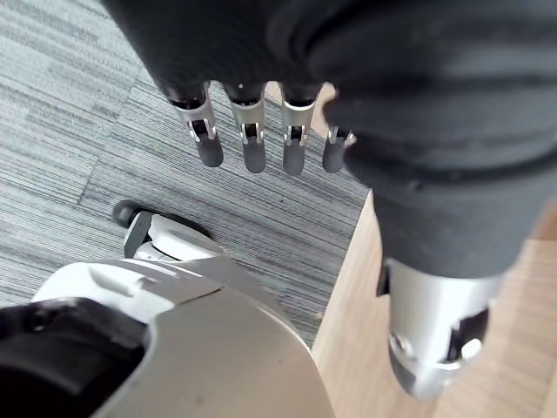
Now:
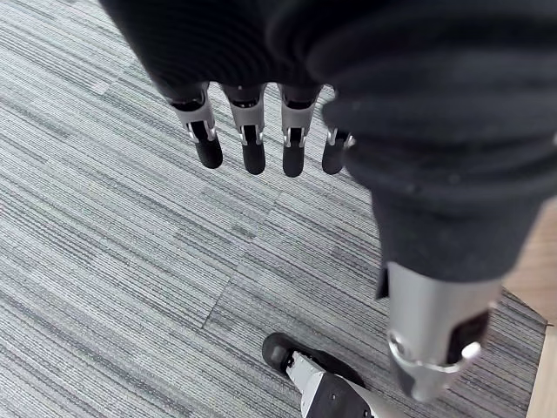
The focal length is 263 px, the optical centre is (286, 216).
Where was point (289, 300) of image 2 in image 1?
[163, 175]
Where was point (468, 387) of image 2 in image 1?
[313, 226]
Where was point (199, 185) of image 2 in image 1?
[44, 60]
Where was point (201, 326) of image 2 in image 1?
[77, 203]
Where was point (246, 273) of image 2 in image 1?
[115, 152]
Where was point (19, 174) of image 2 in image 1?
out of view
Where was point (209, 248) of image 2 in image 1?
[69, 129]
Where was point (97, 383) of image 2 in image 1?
out of view
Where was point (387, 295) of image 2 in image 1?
on the gripper
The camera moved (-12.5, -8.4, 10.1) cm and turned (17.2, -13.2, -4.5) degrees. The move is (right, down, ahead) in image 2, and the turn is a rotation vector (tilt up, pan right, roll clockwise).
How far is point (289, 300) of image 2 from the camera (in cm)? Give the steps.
Same point in image 1: (163, 175)
Lens distortion: small
Corrected for the turn = (163, 175) rotated by (-17.2, 13.2, 4.5) degrees = (232, 248)
Disparity in x = 232 - 289 = -57 px
Pixels from centre = 232 - 286 = -54 px
Depth = (focal length * move right - pixels from centre * move ahead) / disparity = (263 * (-12.5) - (-54) * 10.1) / (-57) = (-3287.5 - (-545.4)) / (-57) = -2742.1 / (-57) = 48.1 cm
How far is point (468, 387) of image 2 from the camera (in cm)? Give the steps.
Same point in image 1: (313, 226)
Lens distortion: small
Corrected for the turn = (313, 226) rotated by (-17.2, 13.2, 4.5) degrees = (377, 317)
Disparity in x = 377 - 468 = -91 px
Pixels from centre = 377 - 286 = 91 px
Depth = (focal length * move right - pixels from centre * move ahead) / disparity = (263 * (-12.5) - 91 * 10.1) / (-91) = (-3287.5 - 919.1) / (-91) = -4206.6 / (-91) = 46.2 cm
